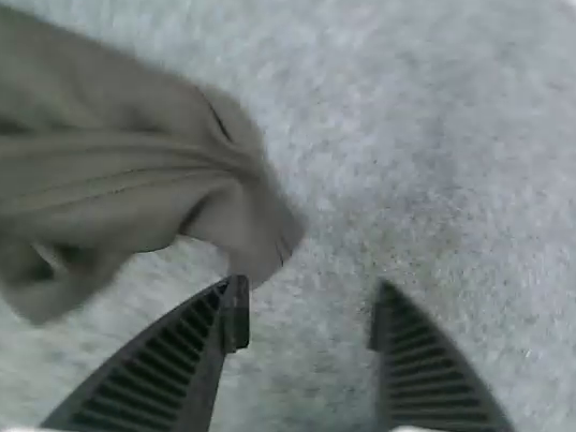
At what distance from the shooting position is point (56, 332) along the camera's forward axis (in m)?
0.214

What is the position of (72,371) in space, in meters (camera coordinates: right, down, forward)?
(-0.097, 0.070, 0.218)

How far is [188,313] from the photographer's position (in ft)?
0.374

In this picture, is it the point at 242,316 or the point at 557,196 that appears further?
the point at 557,196

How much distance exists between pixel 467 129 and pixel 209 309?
0.207 metres

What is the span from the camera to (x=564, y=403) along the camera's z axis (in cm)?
30.9

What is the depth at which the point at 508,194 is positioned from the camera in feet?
0.931

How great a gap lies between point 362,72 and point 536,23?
4.63 inches

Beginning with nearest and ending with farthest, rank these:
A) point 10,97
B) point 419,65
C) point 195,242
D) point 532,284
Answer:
point 10,97
point 195,242
point 419,65
point 532,284

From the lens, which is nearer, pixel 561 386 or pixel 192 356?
pixel 192 356

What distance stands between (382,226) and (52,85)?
169 millimetres

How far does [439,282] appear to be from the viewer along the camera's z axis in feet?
0.896

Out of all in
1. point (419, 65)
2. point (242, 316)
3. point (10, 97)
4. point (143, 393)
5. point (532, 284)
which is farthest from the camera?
point (532, 284)

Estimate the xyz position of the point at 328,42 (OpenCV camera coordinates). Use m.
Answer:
(0.020, -0.087, 0.242)

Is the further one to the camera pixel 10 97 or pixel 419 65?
pixel 419 65

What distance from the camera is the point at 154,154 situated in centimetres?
20.0

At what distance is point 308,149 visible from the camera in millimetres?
243

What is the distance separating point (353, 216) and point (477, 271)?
0.283 feet

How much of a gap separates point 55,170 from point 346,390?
0.590 ft

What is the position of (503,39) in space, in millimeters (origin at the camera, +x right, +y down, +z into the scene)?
(122, -100, 274)

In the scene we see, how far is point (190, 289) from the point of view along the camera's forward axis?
23.1 centimetres

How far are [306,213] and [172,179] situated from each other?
73mm

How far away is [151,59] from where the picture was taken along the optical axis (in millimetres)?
215
